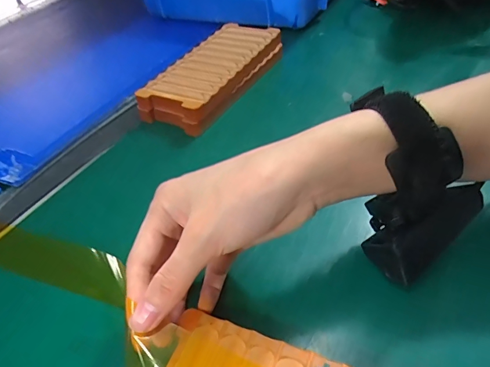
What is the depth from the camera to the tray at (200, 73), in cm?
40.9
